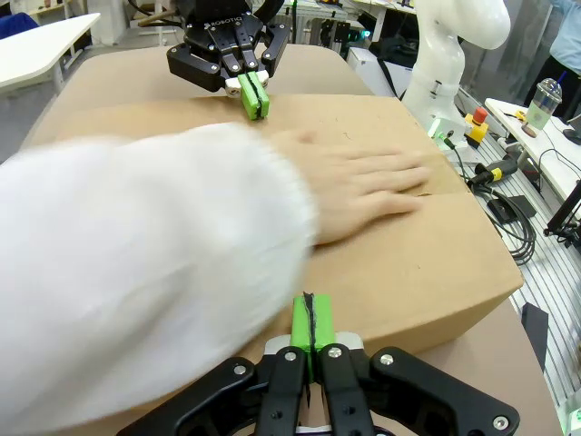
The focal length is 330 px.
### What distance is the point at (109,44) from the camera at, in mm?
2741 millimetres.

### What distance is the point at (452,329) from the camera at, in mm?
230 millimetres.

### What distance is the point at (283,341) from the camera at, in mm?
123 millimetres.

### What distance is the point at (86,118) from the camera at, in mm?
245 millimetres.

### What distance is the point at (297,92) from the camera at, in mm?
531 millimetres.

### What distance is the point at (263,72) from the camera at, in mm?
279 millimetres.

